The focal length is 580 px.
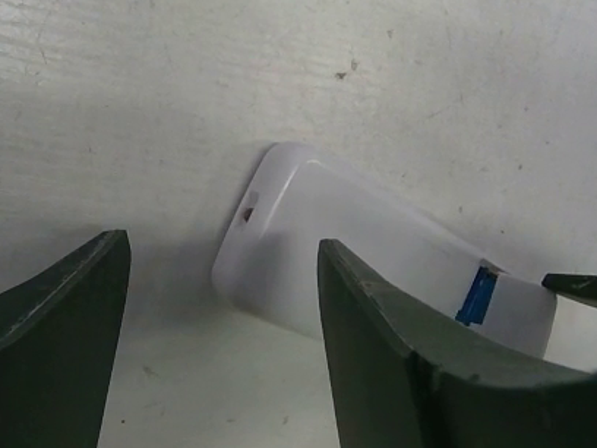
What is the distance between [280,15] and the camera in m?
0.172

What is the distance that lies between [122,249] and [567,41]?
0.217 m

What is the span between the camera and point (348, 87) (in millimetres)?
194

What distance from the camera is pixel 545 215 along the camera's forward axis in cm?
27.6

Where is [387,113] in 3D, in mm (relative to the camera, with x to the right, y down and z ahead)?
(31, -39, 206)

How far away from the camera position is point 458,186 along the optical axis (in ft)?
0.777

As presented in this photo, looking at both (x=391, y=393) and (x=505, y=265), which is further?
(x=505, y=265)

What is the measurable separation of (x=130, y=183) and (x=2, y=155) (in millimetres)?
35

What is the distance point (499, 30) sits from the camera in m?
0.231

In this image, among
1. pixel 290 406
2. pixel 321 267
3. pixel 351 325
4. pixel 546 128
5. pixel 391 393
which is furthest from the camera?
pixel 546 128

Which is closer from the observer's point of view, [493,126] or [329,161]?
[329,161]

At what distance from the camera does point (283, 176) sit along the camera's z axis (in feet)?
0.569

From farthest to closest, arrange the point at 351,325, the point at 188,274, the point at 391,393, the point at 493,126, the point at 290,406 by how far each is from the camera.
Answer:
the point at 493,126
the point at 290,406
the point at 188,274
the point at 351,325
the point at 391,393

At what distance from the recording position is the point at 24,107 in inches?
5.33

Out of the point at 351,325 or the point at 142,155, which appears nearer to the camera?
the point at 351,325

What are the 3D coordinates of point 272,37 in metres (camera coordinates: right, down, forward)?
(-0.008, -0.057, 0.172)

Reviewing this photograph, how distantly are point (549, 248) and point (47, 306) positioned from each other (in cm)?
24.9

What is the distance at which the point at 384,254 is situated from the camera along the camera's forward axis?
201mm

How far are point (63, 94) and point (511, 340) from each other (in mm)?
188

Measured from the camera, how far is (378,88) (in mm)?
201

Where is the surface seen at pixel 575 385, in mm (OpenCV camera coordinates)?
(19, 11, 42)

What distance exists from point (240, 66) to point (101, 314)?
84 millimetres

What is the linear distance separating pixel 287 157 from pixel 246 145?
13 mm
